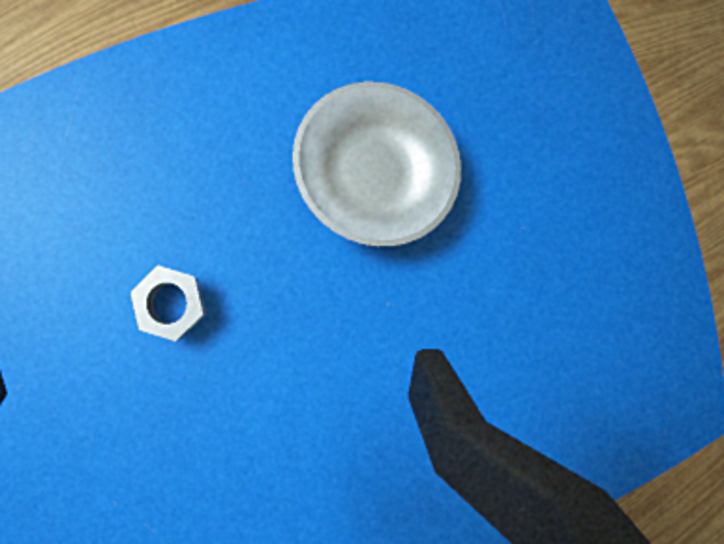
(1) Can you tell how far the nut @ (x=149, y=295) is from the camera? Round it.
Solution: ~24 centimetres
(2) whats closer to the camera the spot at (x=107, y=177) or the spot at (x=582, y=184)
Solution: the spot at (x=107, y=177)
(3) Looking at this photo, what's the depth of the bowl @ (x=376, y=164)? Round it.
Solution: ~27 centimetres
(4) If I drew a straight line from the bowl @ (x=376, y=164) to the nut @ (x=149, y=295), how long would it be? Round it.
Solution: ~13 centimetres
